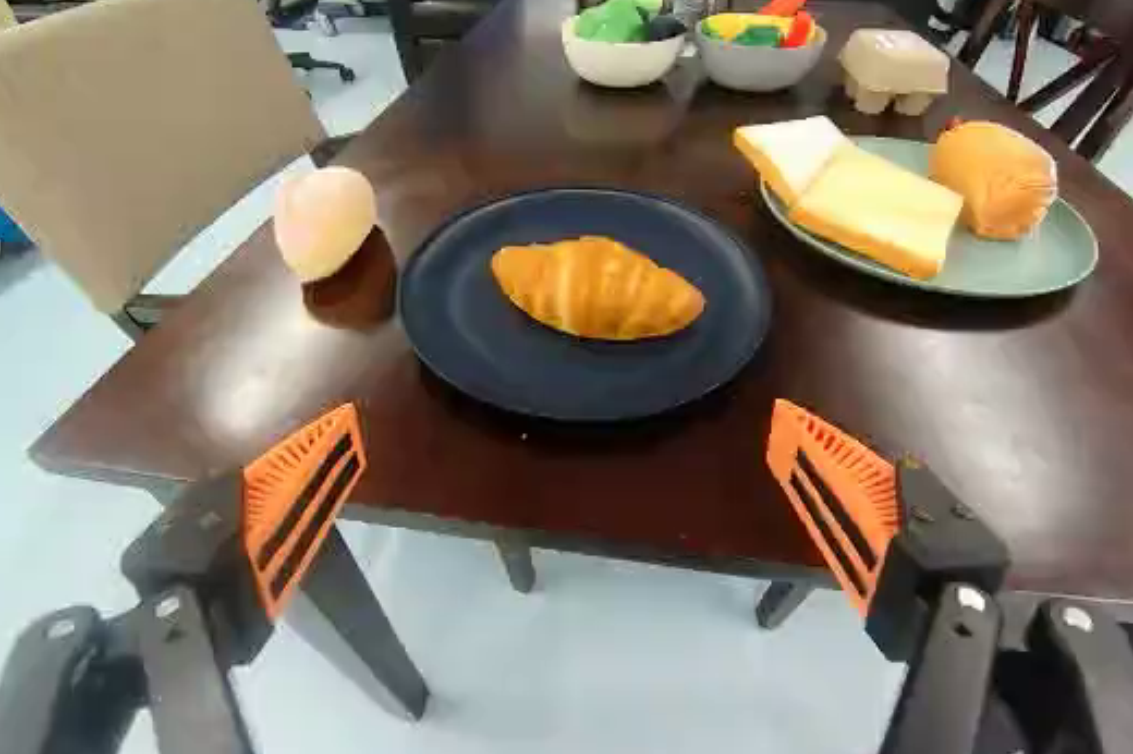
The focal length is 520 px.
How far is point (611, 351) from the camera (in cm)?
32.7
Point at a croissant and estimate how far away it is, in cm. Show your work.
Pixel: (602, 293)
Opposite edges: (500, 287), (693, 287)
Apparent size = 693 - 500 = 193 px
Actual size ≈ 12.7 cm
Distance = focal length · actual size / apparent size = 520 · 12.7 / 193 = 34.2 cm
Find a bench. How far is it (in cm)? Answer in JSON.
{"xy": [208, 375], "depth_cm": 31.9}
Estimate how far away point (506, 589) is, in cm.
91.2
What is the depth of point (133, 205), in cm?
57.0
